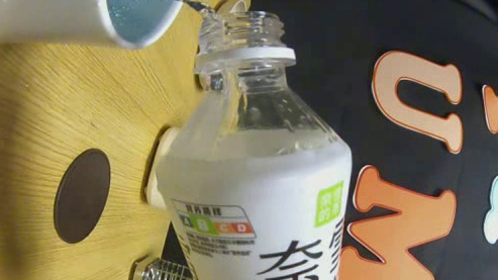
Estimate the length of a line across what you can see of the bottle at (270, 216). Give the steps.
Actual span ≈ 4.9 cm
Edges: (167, 210), (343, 221)
Span in pixels = √((343 − 167)² + (221 − 210)²) = 176 px
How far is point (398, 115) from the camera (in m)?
0.754
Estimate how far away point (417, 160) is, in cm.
74.3
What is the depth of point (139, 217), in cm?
43.1
